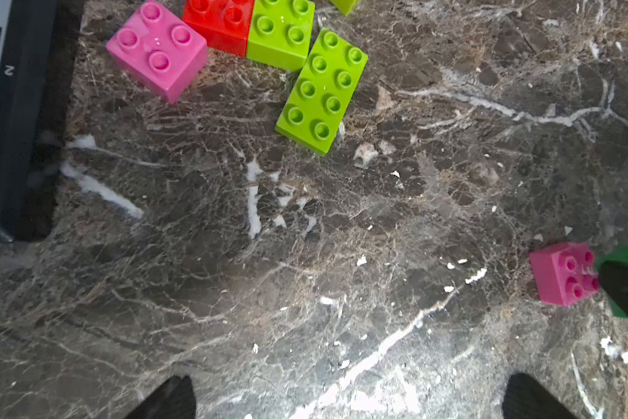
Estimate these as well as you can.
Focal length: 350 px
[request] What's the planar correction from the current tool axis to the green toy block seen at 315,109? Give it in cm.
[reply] 1.5 cm left, 3.7 cm up
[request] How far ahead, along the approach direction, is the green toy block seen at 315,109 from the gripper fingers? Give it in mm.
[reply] 132 mm
